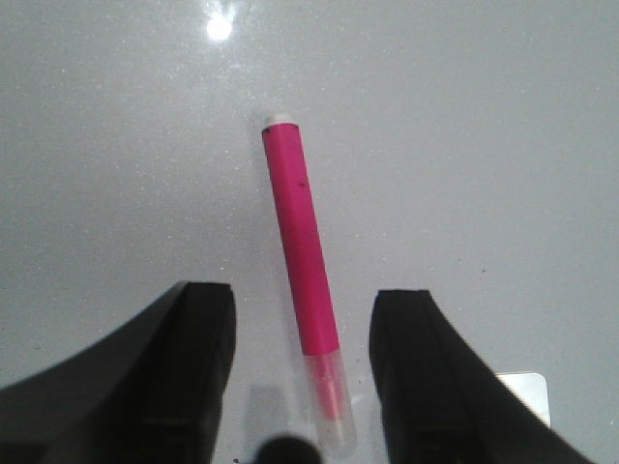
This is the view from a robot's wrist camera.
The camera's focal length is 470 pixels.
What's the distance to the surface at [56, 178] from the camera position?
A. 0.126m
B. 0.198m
B
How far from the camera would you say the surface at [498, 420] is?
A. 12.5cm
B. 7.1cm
B
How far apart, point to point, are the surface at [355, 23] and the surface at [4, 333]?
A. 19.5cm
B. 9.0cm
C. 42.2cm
A
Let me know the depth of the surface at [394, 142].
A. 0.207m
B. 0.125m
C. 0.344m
A
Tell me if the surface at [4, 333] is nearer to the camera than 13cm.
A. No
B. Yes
A
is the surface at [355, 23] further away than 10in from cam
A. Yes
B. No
B
